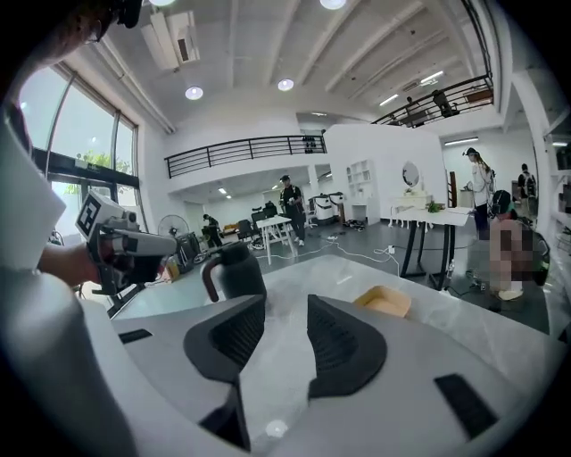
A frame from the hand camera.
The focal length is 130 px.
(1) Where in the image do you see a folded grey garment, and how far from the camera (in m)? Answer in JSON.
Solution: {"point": null, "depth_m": null}
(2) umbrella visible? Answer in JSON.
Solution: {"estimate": false}
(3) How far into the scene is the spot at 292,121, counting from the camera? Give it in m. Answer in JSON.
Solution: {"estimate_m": 4.61}
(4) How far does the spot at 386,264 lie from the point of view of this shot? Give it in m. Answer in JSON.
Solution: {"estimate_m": 1.58}
